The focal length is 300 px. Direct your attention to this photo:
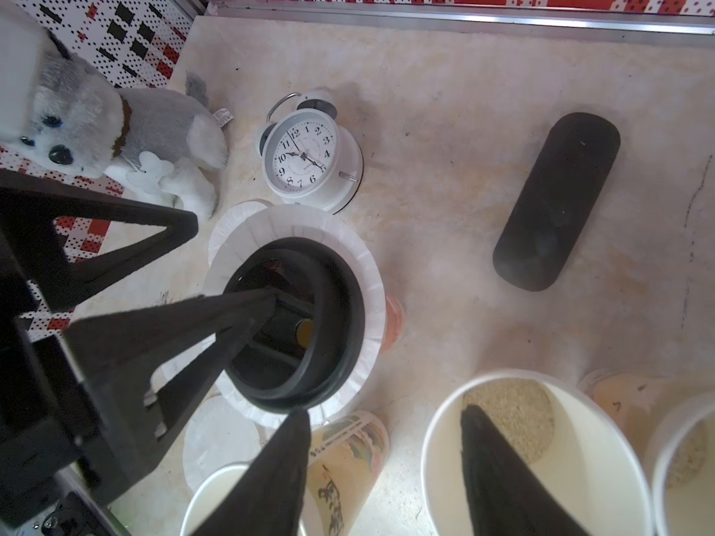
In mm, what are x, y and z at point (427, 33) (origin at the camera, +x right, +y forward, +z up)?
(90, 369, 276)

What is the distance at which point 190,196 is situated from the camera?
0.424m

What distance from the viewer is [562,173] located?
255 millimetres

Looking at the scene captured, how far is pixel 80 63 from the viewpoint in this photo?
1.049 feet

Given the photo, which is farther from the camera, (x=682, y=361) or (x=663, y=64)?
(x=663, y=64)

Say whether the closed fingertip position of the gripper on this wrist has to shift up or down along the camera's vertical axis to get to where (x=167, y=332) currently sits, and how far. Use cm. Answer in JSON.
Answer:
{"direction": "up", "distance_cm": 2.9}

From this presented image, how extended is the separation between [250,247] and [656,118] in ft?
1.232

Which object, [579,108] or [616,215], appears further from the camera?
[579,108]

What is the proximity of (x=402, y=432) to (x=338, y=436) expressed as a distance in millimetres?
92

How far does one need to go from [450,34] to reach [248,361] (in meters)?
0.407

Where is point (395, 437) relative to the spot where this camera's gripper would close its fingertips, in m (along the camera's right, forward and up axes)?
(0.032, 0.214, -0.114)

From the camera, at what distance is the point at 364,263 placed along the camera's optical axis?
16.1 cm

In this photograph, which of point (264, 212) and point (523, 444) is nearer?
point (264, 212)

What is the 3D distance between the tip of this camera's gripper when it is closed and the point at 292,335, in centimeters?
7.8

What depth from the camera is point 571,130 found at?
0.850ft

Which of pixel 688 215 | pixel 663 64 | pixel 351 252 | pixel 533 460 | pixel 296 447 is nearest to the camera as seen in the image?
pixel 296 447

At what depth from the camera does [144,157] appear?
1.225 ft

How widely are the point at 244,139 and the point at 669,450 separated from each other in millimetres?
517

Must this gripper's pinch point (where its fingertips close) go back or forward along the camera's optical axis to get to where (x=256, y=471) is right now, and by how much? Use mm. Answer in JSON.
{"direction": "back", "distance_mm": 24}

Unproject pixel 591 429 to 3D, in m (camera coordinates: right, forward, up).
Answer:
(0.102, 0.123, -0.066)

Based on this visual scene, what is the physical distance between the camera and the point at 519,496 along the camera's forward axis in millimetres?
60

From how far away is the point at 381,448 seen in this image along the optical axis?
11.34 inches

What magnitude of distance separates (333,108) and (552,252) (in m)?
0.286

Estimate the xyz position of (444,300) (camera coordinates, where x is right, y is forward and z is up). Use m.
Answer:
(0.094, 0.311, -0.032)

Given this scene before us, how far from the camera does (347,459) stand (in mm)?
226

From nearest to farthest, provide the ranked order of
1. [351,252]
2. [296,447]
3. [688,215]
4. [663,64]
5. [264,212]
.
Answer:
1. [296,447]
2. [351,252]
3. [264,212]
4. [688,215]
5. [663,64]

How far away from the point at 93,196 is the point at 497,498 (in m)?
0.199
